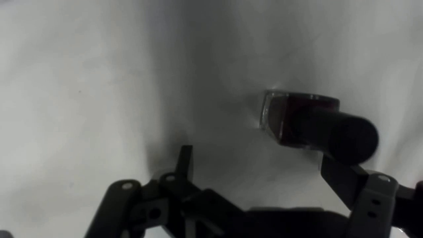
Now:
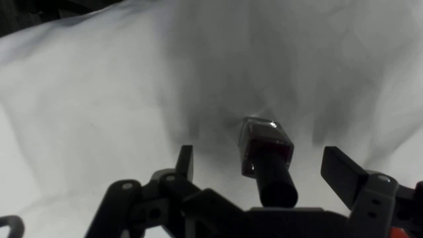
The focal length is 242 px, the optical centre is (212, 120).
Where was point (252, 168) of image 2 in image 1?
[290, 133]
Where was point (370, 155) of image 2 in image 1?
[405, 137]
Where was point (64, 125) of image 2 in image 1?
[45, 94]
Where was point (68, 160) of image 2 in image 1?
[45, 142]
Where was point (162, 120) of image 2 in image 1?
[169, 91]
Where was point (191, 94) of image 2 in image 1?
[206, 60]
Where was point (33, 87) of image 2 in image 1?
[10, 45]
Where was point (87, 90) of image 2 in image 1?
[81, 51]
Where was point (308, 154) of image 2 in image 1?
hidden
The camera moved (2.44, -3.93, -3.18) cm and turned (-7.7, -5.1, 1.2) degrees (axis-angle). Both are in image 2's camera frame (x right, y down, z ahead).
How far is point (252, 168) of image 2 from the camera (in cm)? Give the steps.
Match in image 1: (290, 133)
Lens distortion: small
With the camera's turn undone = (290, 133) rotated by (7.7, 5.1, -1.2) degrees = (315, 98)
Parallax in y = 98 - 168 = -70 px
Pixels from centre = 98 - 120 = -22 px
Depth = (focal length · move down - pixels from centre · move ahead) / parallax = (242 · (-3.93) - (-22) · (-3.18)) / (-70) = (-951.06 - 69.96) / (-70) = -1021.02 / (-70) = 14.6 cm
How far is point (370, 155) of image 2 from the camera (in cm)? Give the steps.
Match in image 1: (405, 137)
Lens distortion: small
With the camera's turn undone = (405, 137) rotated by (7.7, 5.1, -1.2) degrees = (443, 100)
Parallax in x = 443 - 370 = 73 px
Pixels from centre = 443 - 212 = 231 px
Depth = (focal length · move right - pixels from centre · move ahead) / parallax = (242 · 2.44 - 231 · (-3.18)) / 73 = (590.48 - (-734.58)) / 73 = 1325.06 / 73 = 18.2 cm
